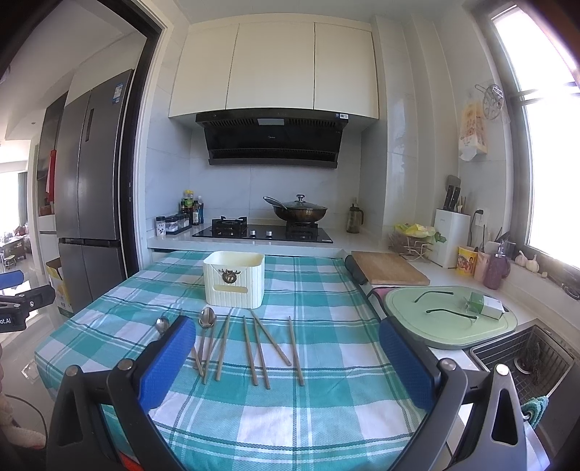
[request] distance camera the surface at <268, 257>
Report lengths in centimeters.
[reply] 103.9 centimeters
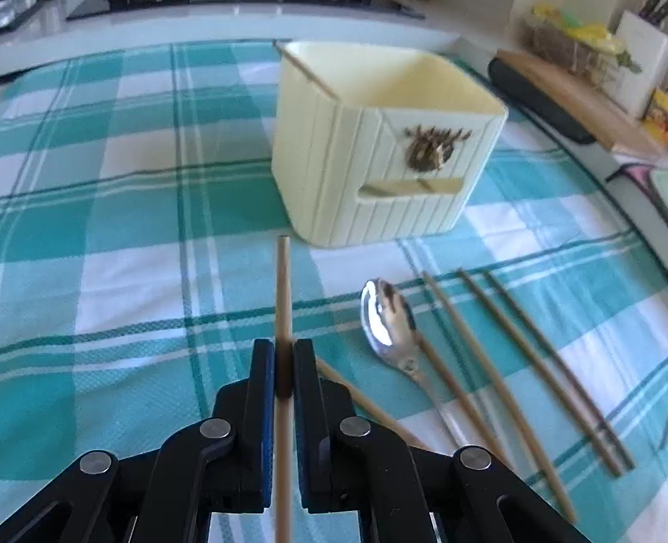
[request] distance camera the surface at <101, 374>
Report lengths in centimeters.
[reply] 20.5 centimeters
